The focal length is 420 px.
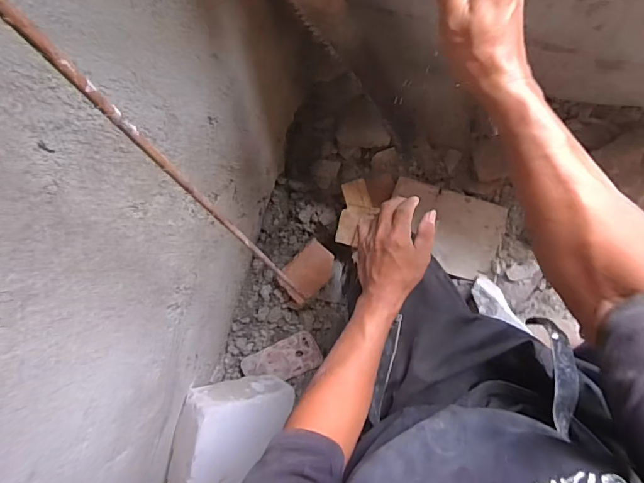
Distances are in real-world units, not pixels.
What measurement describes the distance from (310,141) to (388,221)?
42.0cm

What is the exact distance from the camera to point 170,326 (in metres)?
0.587

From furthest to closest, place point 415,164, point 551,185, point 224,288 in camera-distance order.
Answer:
point 415,164 → point 224,288 → point 551,185

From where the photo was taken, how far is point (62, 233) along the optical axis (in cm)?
34.4

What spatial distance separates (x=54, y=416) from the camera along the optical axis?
40.9cm

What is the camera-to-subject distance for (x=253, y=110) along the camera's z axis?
61.1cm

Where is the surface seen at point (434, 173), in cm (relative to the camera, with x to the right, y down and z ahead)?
(22.0, -13.4, 82.3)

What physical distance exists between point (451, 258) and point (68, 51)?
67.2 centimetres

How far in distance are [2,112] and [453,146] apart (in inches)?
27.63

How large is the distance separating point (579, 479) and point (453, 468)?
4.02 inches

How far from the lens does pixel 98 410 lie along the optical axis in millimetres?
481

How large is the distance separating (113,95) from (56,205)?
0.102m

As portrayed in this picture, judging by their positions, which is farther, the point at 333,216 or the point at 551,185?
the point at 333,216

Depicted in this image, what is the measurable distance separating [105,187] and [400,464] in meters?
0.361

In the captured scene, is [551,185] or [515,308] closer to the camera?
[551,185]

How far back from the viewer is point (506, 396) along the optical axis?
1.705 ft

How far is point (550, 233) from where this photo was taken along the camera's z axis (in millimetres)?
337

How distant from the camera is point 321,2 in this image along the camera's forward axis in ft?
1.674

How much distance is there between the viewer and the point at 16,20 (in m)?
0.161

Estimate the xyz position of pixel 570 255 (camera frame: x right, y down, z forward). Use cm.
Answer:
(19.5, 1.1, 33.0)

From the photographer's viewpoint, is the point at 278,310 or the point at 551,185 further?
the point at 278,310

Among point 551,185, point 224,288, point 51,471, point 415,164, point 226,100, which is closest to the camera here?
point 551,185

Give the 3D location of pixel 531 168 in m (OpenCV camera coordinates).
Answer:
(0.169, -0.059, 0.338)
